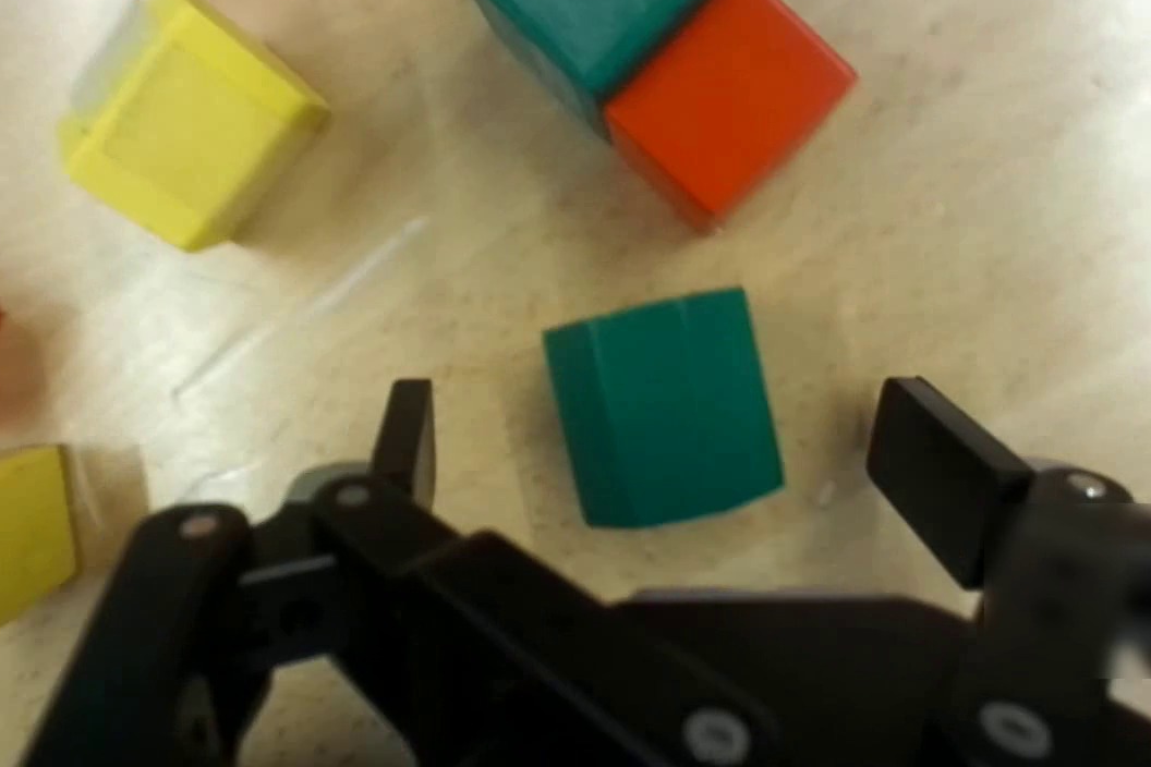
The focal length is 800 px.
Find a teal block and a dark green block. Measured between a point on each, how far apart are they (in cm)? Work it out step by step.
Teal block: at (594, 32), depth ≈ 12.6 cm
Dark green block: at (669, 406), depth ≈ 15.1 cm
Difference across the image ≈ 6.2 cm
Depth difference = 15.1 − 12.6 = 2.5 cm
Straight-line distance = √(difference across the image² + depth difference²) = √(6.2² + 2.5²) = 6.7 cm
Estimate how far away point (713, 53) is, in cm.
13.3
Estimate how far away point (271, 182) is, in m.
0.188
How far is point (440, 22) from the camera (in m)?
0.195
